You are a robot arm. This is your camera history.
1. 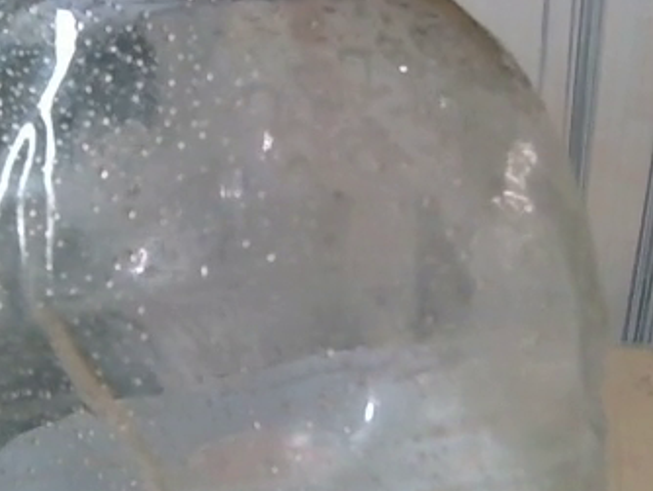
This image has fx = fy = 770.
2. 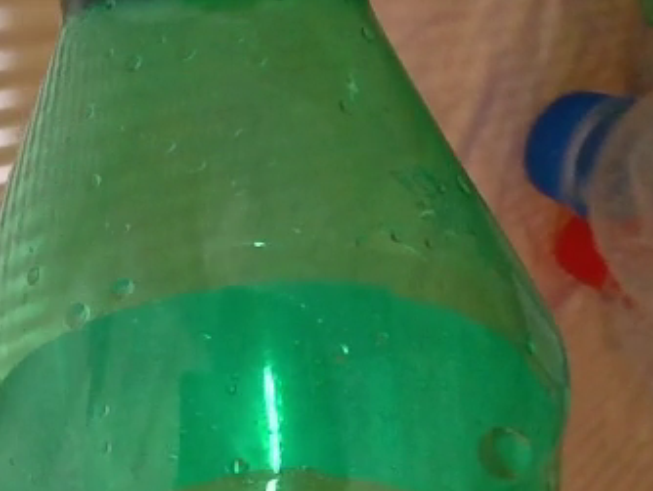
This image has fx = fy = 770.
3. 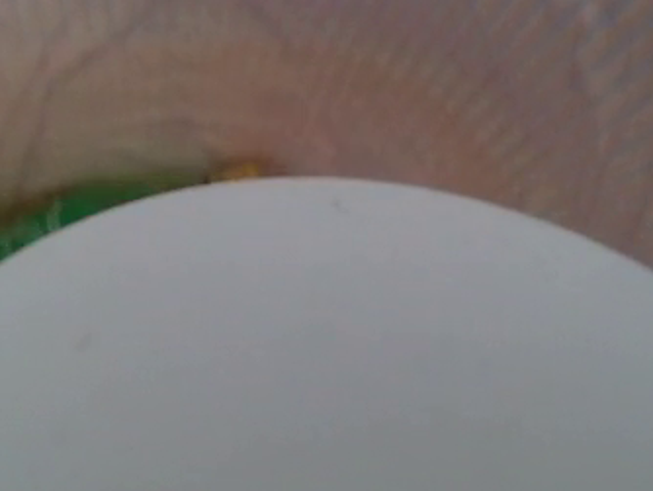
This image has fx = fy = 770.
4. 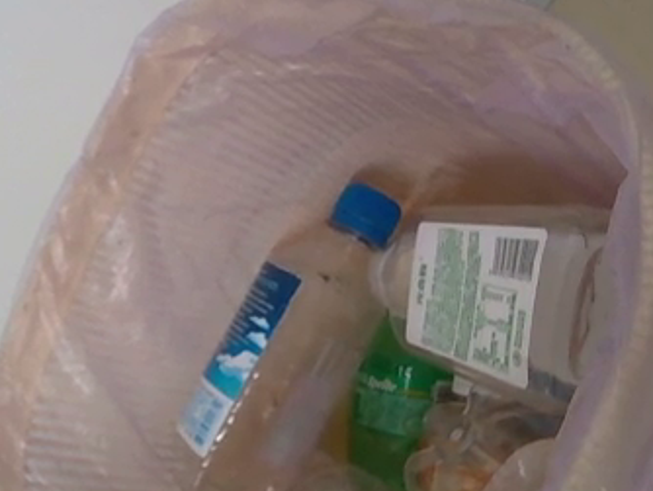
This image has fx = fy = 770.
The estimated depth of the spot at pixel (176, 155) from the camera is 331 mm.
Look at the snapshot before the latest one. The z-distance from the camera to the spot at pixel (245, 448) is 61 mm.
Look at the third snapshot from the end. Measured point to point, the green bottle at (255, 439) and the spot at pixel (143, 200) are 19 mm apart.
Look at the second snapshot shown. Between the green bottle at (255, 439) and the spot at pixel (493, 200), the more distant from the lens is the spot at pixel (493, 200).
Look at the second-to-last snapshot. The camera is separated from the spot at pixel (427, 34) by 187 mm.
